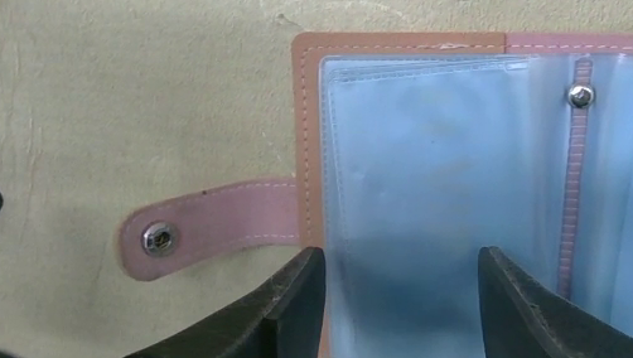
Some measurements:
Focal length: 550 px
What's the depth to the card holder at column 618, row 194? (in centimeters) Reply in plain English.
The camera is 13.0 centimeters from the card holder at column 618, row 194.
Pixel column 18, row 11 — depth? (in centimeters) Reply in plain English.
Depth: 19.4 centimeters.
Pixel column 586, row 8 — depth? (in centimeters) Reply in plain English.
Somewhere near 13.0 centimeters.
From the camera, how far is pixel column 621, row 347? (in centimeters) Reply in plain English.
Close to 7.4 centimeters.
